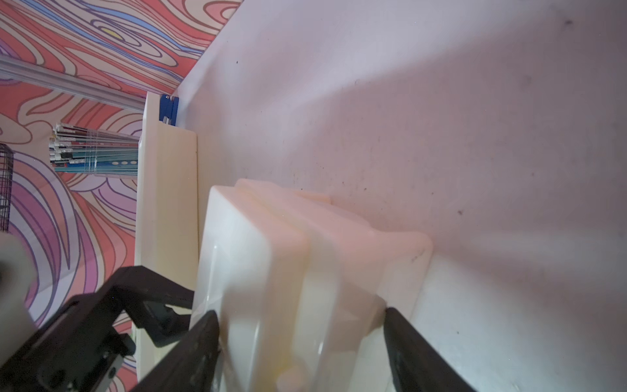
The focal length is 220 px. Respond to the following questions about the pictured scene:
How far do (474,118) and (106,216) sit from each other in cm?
84.8

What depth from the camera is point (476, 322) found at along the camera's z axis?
0.110 metres

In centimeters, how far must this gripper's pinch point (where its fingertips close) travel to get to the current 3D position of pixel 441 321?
7.9

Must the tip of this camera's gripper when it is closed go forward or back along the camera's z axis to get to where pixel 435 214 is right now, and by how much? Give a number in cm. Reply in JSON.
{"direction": "forward", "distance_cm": 3.1}

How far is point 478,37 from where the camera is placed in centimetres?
11.7

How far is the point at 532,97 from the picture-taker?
101 mm

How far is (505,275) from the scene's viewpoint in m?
0.104

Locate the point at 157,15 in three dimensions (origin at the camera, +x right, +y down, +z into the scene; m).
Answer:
(-0.256, -0.293, 0.381)

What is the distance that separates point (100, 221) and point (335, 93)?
0.769m

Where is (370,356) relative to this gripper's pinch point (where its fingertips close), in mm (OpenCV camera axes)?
(28, 15, 1)

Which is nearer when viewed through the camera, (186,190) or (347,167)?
(347,167)

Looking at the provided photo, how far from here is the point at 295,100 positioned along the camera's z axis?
8.65 inches

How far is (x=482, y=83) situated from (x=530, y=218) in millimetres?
67

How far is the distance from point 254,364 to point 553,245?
129 millimetres

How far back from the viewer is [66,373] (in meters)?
0.131

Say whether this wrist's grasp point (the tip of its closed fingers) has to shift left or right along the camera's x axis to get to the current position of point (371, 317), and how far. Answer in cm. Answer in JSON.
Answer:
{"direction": "right", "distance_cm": 2.5}

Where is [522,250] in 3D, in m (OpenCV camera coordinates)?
(0.099, 0.023, 0.100)

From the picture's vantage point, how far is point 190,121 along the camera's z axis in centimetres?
45.5

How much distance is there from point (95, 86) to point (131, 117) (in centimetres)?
10.3

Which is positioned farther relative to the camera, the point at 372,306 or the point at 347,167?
the point at 347,167

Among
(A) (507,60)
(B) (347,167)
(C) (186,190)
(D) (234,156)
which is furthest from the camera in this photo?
(C) (186,190)

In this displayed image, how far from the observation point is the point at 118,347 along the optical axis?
17.3cm

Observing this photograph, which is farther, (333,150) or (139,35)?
(139,35)

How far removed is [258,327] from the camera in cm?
7.3

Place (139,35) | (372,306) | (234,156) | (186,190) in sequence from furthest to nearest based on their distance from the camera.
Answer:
(139,35)
(186,190)
(234,156)
(372,306)

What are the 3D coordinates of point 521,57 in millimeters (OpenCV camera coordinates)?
(103, -61, 105)
